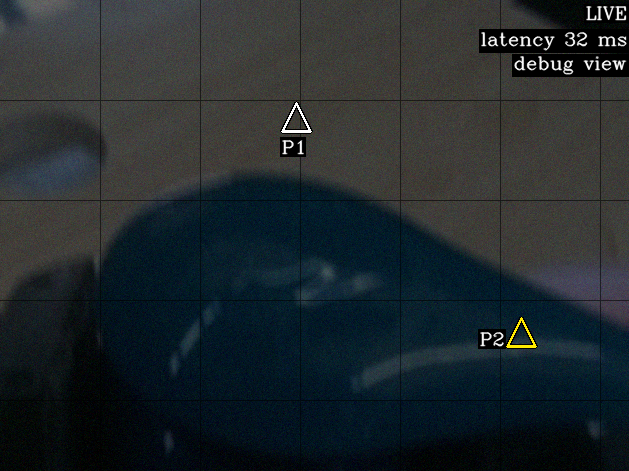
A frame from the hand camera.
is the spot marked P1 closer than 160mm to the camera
No.
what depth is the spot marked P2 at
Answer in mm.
81mm.
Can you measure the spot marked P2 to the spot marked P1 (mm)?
262mm.
